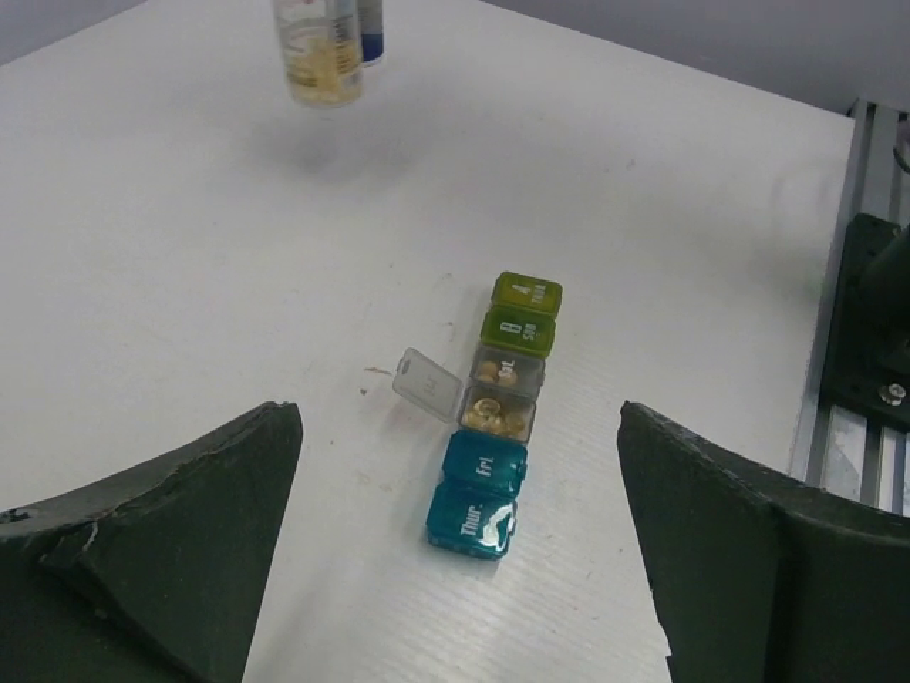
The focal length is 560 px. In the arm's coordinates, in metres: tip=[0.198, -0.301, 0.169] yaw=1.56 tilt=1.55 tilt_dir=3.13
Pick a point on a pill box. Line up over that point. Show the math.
Pill box: at (469, 520)
Spot straight below the gripper: (435, 577)
Error right in the image ≈ 0.015 m
Error up in the image ≈ 0.019 m
Image right, in the arm's axes = (cos(yaw), sin(yaw)) = (cos(1.56), sin(1.56)) = (0.011, 1.000)
Image up, in the arm's axes = (-sin(yaw), cos(yaw)) = (-1.000, 0.011)
Move = error right · image right + error up · image up = 0.015 · (0.011, 1.000) + 0.019 · (-1.000, 0.011) = (-0.019, 0.015) m
Goal = tip + move = (0.198, -0.301) + (-0.019, 0.015) = (0.179, -0.286) m
Distance to move = √((-0.019)² + 0.015²) = 0.024 m
Lined up already (within 0.02 m)? 0.024 ≥ 0.02, so no
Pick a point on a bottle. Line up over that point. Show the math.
Bottle: at (317, 29)
Spot straight below the gripper: (435, 577)
Error right in the image ≈ -0.089 m
Error up in the image ≈ 0.289 m
Image right, in the arm's axes = (cos(yaw), sin(yaw)) = (cos(1.56), sin(1.56)) = (0.011, 1.000)
Image up, in the arm's axes = (-sin(yaw), cos(yaw)) = (-1.000, 0.011)
Move = error right · image right + error up · image up = -0.089 · (0.011, 1.000) + 0.289 · (-1.000, 0.011) = (-0.290, -0.086) m
Goal = tip + move = (0.198, -0.301) + (-0.290, -0.086) = (-0.092, -0.387) m
Distance to move = √((-0.290)² + (-0.086)²) = 0.302 m
Lined up already (within 0.02 m)? 0.302 ≥ 0.02, so no
